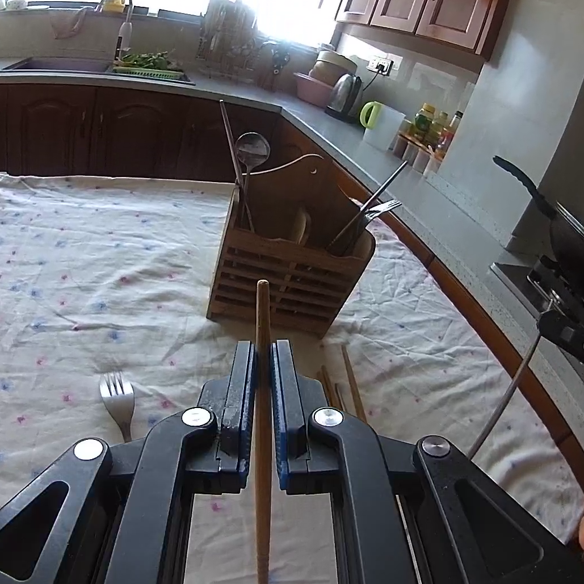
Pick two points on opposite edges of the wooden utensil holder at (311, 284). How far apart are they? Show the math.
Real size ≈ 18.9 cm
Opposite edges: (280, 325), (317, 155)
Size in pixels = √((317 − 280)² + (325 − 155)²) = 174 px
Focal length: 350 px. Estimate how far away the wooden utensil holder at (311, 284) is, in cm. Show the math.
Depth = focal length × real size ÷ size in pixels = 350 × 18.9 ÷ 174 = 38.0 cm
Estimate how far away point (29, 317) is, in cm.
29.6
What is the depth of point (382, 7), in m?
1.080
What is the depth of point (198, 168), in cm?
137.4
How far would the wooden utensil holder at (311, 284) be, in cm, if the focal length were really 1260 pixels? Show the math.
Depth = focal length × real size ÷ size in pixels = 1260 × 18.9 ÷ 174 = 136.9 cm
